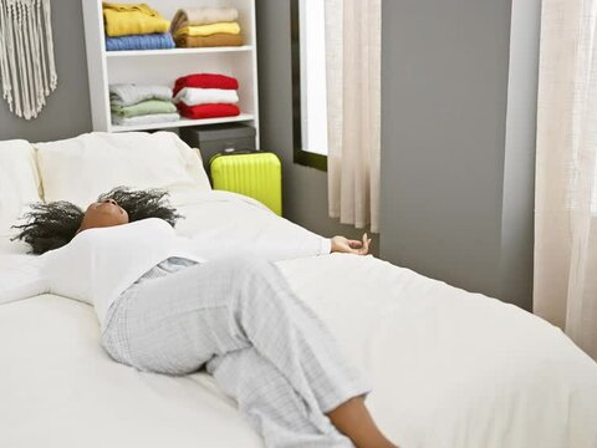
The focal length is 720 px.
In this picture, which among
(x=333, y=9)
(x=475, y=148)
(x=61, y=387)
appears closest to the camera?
(x=61, y=387)

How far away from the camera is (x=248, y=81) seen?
11.9 feet

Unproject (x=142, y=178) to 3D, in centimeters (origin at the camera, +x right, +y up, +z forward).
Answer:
(-64, 19, 291)

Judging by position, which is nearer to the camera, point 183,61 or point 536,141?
point 536,141

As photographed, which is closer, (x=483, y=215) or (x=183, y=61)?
(x=483, y=215)

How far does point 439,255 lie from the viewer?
2598mm

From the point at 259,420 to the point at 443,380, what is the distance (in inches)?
14.0

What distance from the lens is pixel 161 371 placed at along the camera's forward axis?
1.43 metres

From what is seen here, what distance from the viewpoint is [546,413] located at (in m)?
1.40

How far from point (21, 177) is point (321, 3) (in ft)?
5.27

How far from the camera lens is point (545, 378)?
142 cm

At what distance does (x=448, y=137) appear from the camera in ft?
8.13

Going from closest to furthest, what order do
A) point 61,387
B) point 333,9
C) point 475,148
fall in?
point 61,387 → point 475,148 → point 333,9

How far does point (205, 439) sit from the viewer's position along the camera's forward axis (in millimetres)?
1188

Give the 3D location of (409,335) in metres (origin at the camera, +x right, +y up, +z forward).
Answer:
(0.23, -0.23, 1.49)

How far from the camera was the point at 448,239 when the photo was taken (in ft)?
8.38

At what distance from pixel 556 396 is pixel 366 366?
0.38 meters

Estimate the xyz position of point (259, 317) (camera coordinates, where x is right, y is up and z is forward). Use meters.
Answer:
(-0.07, -0.17, 1.30)

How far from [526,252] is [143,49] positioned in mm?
1908

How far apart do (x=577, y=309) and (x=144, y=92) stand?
211 centimetres

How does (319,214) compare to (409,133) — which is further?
(319,214)

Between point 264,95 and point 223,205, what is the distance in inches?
45.3

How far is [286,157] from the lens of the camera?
3.68 meters
